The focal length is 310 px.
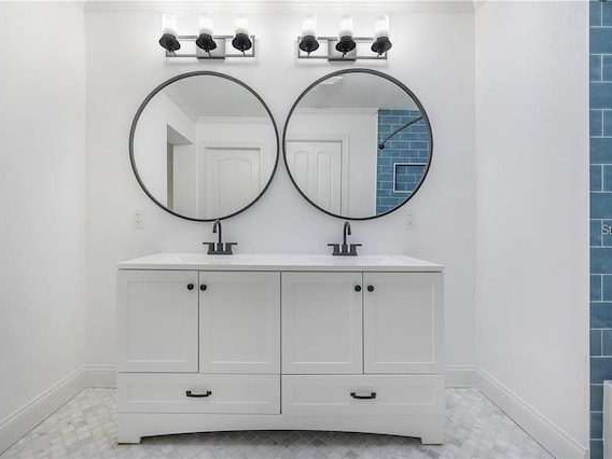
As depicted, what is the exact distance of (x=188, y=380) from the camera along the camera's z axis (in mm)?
1455

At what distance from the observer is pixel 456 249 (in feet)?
6.44

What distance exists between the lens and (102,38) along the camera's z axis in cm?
202

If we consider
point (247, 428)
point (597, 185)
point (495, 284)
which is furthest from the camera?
point (495, 284)

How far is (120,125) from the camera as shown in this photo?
6.64 feet

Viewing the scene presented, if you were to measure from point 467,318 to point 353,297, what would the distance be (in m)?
0.99

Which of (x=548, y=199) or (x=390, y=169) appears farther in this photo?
(x=390, y=169)

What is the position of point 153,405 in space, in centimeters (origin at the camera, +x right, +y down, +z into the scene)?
(-71, 82, 147)

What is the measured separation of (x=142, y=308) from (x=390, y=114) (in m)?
1.77

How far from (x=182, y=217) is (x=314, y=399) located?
132 cm

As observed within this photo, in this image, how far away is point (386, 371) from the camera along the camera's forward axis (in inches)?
56.1

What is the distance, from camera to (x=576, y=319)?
1.23 m

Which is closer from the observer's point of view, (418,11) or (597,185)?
(597,185)

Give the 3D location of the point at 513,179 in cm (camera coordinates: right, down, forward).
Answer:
(112, -27, 163)

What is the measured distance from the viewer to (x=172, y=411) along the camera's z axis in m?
1.46

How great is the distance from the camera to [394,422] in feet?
4.70

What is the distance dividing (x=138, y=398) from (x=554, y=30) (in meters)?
2.55

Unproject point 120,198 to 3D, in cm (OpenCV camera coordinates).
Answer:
(-118, -20, 202)

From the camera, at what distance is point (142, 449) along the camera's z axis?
1.44 metres

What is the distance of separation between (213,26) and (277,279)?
168 centimetres

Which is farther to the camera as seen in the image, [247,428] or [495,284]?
[495,284]

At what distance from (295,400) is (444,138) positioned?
1.76 metres

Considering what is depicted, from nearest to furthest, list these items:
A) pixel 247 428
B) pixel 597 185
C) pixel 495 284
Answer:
pixel 597 185 < pixel 247 428 < pixel 495 284
